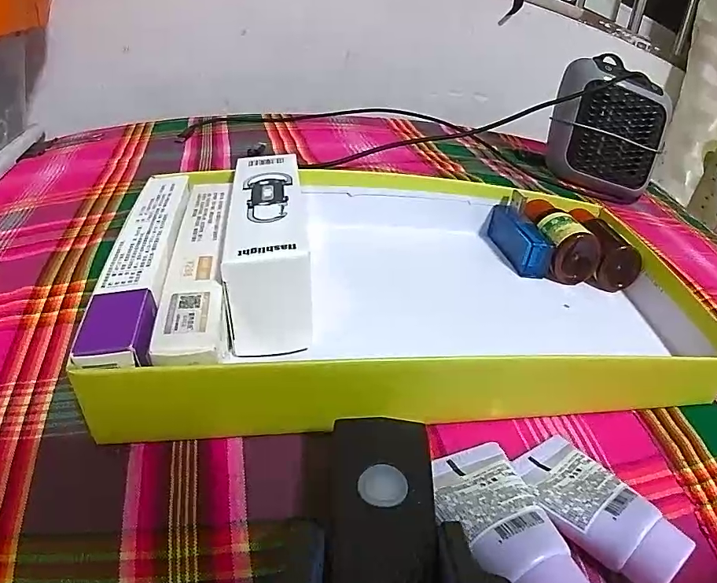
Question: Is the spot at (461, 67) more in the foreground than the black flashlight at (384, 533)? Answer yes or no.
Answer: No

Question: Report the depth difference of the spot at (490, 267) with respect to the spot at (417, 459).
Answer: The spot at (490, 267) is farther from the camera than the spot at (417, 459) by 0.136 meters.

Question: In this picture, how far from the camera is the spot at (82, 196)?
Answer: The camera's distance to the spot at (82, 196) comes out to 0.307 meters.

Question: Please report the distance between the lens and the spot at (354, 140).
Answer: Looking through the camera, the spot at (354, 140) is about 0.437 meters away.

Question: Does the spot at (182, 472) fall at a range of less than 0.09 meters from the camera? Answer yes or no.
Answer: No

